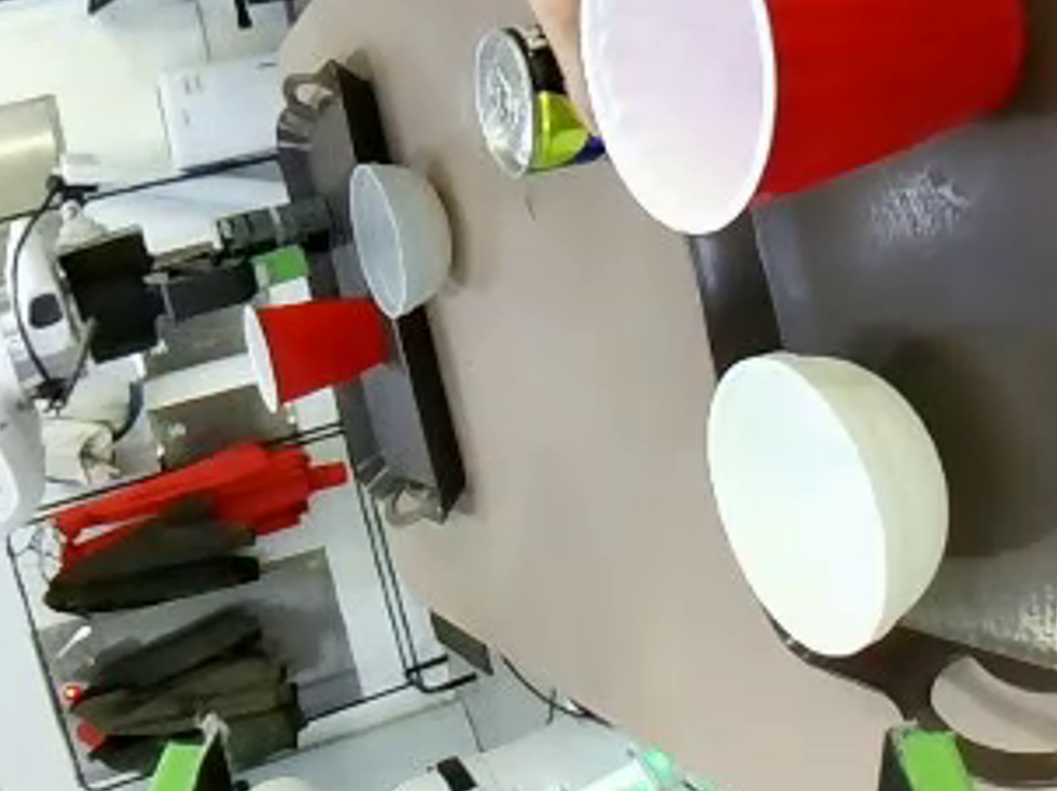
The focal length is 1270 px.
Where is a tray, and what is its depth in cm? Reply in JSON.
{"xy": [1048, 274], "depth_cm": 37.3}
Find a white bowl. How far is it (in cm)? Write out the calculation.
Pixel: (827, 477)
Edge pixels: (764, 359), (895, 622)
Size in pixels = sqrt((895 - 764)**2 + (622 - 359)**2) = 294 px
Physical size ~ 10.2 cm
Distance = focal length * physical size / size in pixels = 1270 * 10.2 / 294 = 44.1 cm
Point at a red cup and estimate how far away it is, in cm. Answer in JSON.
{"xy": [775, 40], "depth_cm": 29.0}
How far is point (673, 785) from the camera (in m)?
1.16
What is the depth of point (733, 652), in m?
0.66
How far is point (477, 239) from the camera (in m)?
0.85
